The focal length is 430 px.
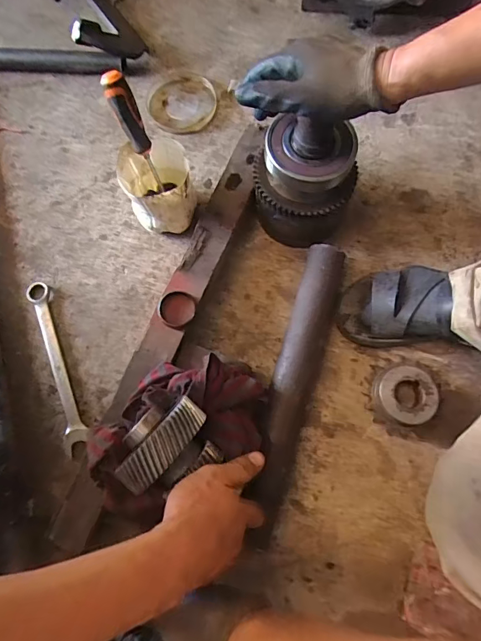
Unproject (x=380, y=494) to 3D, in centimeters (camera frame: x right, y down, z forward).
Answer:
(17.3, 21.6, 55.7)

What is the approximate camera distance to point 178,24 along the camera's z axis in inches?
30.35

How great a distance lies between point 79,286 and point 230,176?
27.7 cm

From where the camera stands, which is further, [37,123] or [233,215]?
[37,123]

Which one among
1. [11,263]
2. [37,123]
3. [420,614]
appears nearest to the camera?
[420,614]

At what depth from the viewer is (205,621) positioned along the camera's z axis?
370 mm

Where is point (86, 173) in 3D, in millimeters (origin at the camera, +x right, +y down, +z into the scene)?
(-251, -240, 675)

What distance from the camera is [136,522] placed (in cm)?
47.5

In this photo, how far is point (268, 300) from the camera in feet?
2.034

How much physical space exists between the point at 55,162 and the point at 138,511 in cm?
55.0

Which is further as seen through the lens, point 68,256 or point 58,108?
point 58,108

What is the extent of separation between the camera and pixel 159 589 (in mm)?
308

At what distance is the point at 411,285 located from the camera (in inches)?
22.89

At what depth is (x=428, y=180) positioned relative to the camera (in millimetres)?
663

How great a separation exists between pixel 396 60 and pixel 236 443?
409mm

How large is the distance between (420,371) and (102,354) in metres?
0.425

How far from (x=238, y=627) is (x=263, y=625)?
0.067ft

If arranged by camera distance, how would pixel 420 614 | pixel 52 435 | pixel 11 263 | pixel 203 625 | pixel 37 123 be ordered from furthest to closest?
pixel 37 123 > pixel 11 263 > pixel 52 435 > pixel 420 614 > pixel 203 625

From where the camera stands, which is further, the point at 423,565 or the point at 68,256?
the point at 68,256

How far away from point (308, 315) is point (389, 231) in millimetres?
201

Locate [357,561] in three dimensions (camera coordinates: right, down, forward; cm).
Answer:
(13.8, 28.6, 53.8)

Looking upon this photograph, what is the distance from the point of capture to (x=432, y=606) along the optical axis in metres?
0.511

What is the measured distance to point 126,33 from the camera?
0.757 metres
